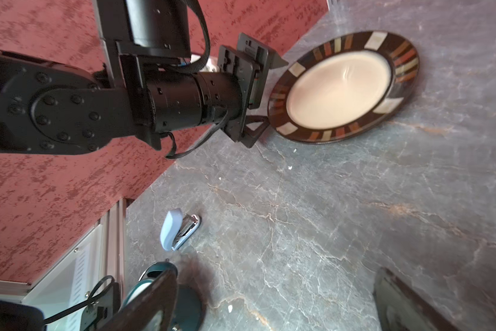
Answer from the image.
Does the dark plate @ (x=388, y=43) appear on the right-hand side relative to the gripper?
Yes.
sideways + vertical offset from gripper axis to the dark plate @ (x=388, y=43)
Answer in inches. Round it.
To line the gripper up with the dark plate @ (x=388, y=43) in its own frame, it should move 7 inches to the right and 4 inches up.
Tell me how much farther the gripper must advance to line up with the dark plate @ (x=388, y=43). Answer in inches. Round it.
The gripper's remaining advance to be level with the dark plate @ (x=388, y=43) is 11 inches.
